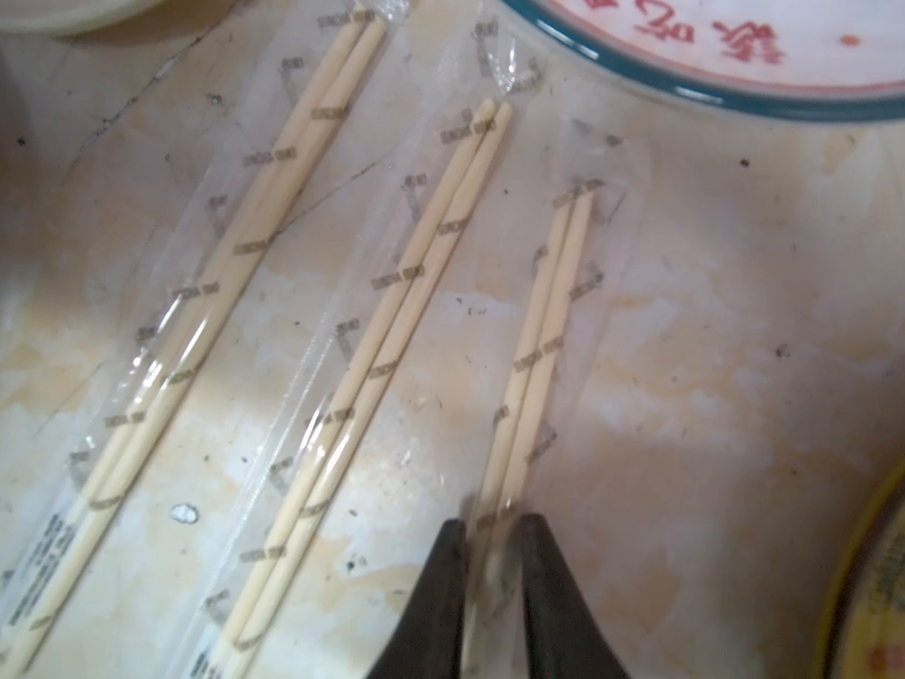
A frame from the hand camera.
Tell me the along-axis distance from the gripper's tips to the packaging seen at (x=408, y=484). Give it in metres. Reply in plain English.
The fingertips would come level with the packaging seen at (x=408, y=484) after a forward move of 0.011 m.

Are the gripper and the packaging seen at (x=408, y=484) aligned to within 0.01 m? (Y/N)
N

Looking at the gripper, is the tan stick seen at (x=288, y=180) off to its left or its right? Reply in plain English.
Horizontally, the tan stick seen at (x=288, y=180) is offset from the gripper to the left.

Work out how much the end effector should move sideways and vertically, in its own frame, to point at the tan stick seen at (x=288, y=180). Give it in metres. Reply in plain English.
Aligning the claw with the tan stick seen at (x=288, y=180) in the gripper frame takes 0.056 m left and 0.077 m up.

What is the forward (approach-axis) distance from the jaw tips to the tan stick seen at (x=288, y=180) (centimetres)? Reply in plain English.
Along the gripper's pointing direction, the tan stick seen at (x=288, y=180) lies ahead of the fingertips by 4.7 cm.

